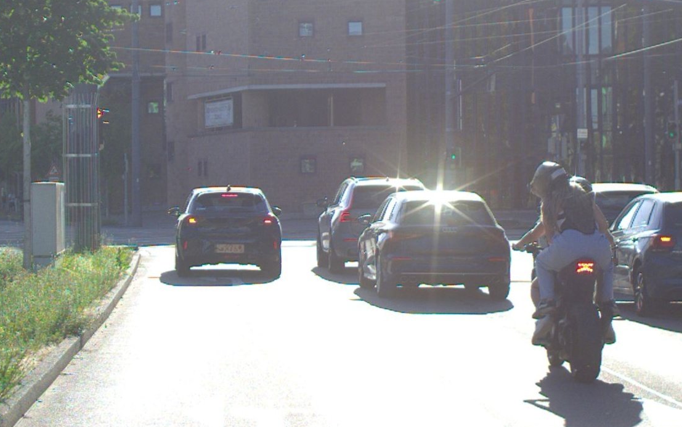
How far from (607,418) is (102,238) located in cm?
2582

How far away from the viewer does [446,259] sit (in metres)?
27.6

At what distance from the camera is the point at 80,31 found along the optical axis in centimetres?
2888

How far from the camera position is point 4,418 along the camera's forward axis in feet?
39.9

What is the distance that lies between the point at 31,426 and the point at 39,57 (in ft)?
54.2

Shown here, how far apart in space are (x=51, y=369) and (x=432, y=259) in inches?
476

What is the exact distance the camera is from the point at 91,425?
13.1 m

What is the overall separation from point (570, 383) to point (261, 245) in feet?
58.7

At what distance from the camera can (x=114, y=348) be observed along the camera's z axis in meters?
19.1

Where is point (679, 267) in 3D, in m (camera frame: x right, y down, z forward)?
(3.88, 0.62, 24.40)

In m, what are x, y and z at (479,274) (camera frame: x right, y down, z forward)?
(1.79, 0.79, 27.49)

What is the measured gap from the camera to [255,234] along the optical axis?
111 feet

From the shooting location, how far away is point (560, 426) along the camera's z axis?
13501 mm

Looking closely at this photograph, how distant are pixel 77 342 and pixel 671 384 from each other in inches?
205

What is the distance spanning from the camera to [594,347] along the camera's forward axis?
15.9 m

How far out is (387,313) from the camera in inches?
974

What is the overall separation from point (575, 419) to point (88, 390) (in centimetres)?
362

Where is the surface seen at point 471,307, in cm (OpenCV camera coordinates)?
(160, 115, 2602)
